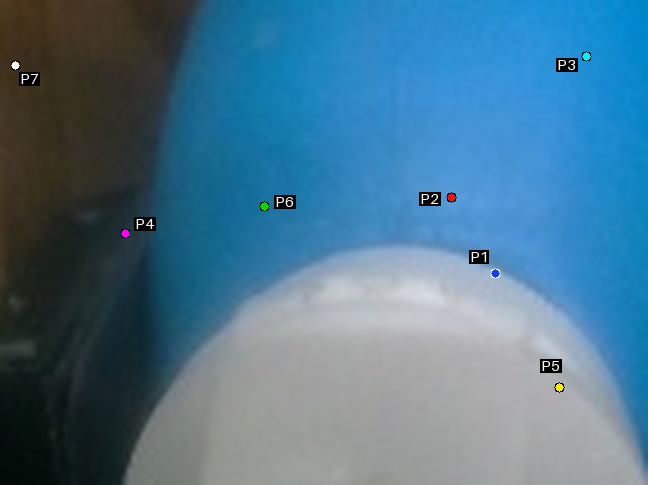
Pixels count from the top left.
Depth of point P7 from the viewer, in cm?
10.4 centimetres
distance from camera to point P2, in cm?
7.2 centimetres
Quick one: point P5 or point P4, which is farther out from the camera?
Point P4
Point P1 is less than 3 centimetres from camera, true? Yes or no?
No
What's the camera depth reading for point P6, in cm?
7.6 centimetres
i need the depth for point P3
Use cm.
7.7 centimetres
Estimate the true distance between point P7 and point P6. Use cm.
4.3 centimetres
